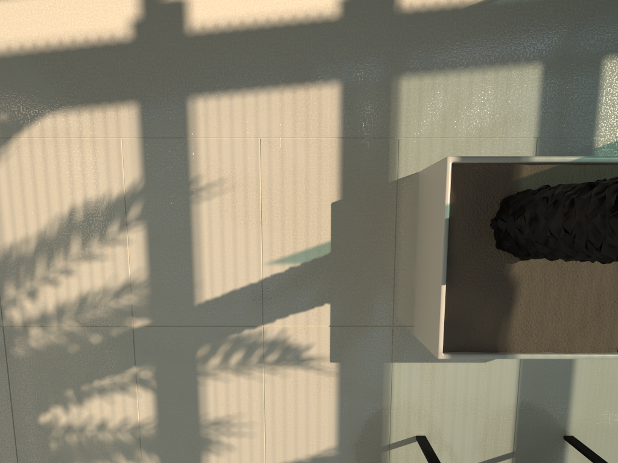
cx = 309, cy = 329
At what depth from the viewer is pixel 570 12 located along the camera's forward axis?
2.99 metres

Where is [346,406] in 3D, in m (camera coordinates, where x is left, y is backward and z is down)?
(-0.25, -3.42, 0.50)

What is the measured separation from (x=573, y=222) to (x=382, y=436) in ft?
6.52

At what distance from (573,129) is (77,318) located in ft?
10.6

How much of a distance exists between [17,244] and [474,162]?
269 cm

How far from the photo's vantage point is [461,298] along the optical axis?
267 centimetres

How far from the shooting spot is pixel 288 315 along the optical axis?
3.31 m

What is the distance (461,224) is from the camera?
2.59m

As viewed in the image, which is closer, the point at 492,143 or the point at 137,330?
the point at 492,143

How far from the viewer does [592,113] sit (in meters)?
3.09

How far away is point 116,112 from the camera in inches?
122

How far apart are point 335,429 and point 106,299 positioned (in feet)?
5.51

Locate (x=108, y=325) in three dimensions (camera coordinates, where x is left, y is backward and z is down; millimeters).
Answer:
(1267, -3322, -26)

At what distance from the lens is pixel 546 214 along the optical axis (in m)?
2.02

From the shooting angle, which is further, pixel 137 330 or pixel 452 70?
pixel 137 330

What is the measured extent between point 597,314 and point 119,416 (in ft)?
9.47

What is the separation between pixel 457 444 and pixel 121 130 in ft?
9.40

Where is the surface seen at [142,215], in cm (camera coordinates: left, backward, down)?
(101, -320, -69)

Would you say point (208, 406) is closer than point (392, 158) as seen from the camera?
No

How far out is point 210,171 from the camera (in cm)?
315

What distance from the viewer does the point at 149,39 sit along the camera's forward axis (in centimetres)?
302
